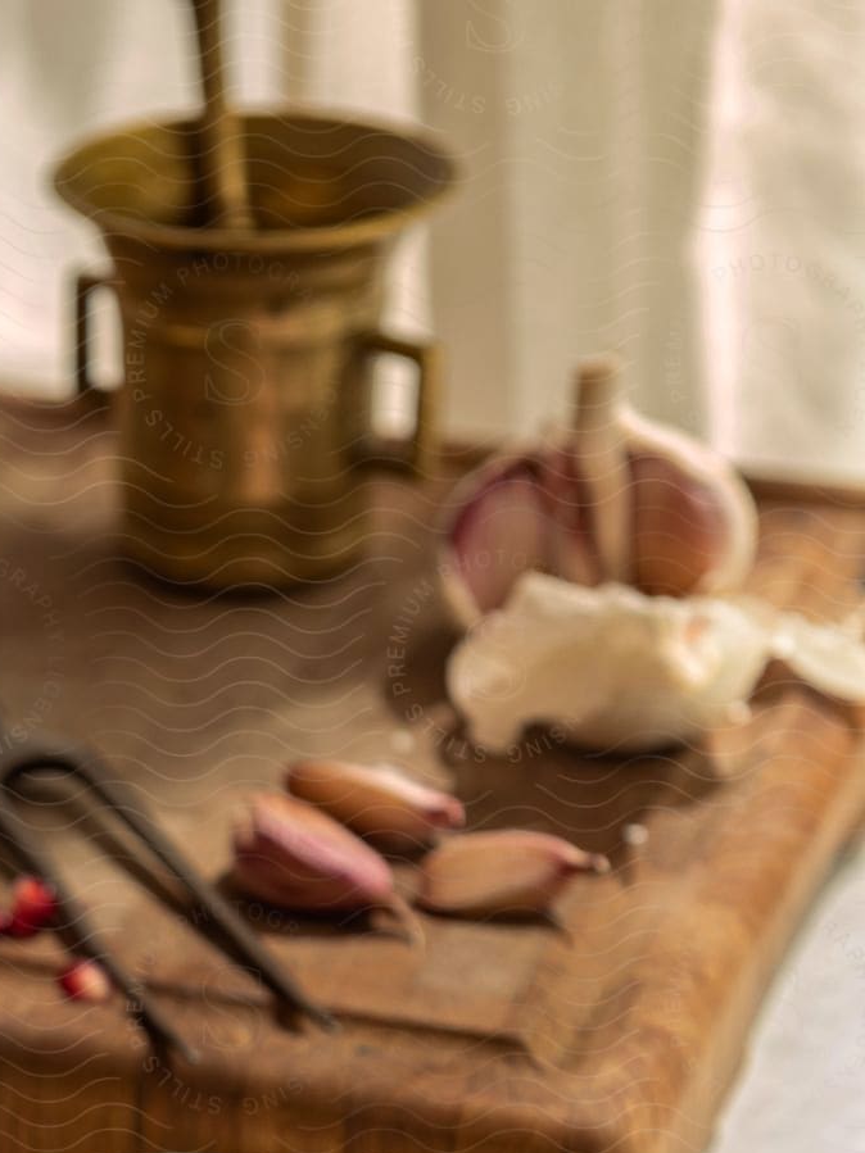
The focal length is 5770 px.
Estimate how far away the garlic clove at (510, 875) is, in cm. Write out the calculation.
Edge pixels: (417, 871), (604, 871)
Real span ≈ 4.6 cm
Span in the image = 604 - 417 = 187 px
Distance from the camera = focal length * real span / span in the image = 5770 * 4.6 / 187 = 141.9 cm
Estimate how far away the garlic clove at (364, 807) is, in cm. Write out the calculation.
Edge pixels: (290, 767), (443, 835)
Real span ≈ 4.2 cm
Span in the image = sqrt((443 - 290)^2 + (835 - 767)^2) = 167 px
Distance from the camera = focal length * real span / span in the image = 5770 * 4.2 / 167 = 145.1 cm
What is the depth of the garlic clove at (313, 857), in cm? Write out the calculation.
Edge pixels: (232, 847), (418, 926)
Real span ≈ 4.9 cm
Span in the image = sqrt((418 - 232)^2 + (926 - 847)^2) = 202 px
Distance from the camera = focal length * real span / span in the image = 5770 * 4.9 / 202 = 140.0 cm
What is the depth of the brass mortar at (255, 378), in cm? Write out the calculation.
Edge pixels: (252, 109), (252, 591)
Real span ≈ 13.0 cm
Span in the image = 591 - 109 = 482 px
Distance from the camera = focal length * real span / span in the image = 5770 * 13.0 / 482 = 155.6 cm
